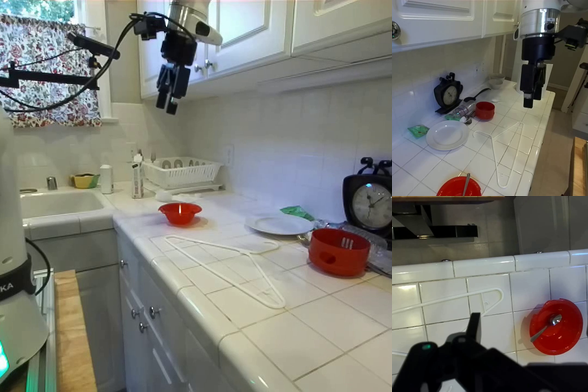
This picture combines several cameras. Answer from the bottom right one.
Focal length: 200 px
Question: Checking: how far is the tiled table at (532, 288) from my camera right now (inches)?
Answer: ~20.6 in

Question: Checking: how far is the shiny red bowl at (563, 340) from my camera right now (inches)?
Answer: ~21.2 in

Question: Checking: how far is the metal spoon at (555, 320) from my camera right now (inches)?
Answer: ~21.3 in

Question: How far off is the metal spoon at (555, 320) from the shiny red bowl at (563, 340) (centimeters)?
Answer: ~5.7 cm

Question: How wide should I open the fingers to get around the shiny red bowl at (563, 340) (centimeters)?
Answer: ~15.2 cm

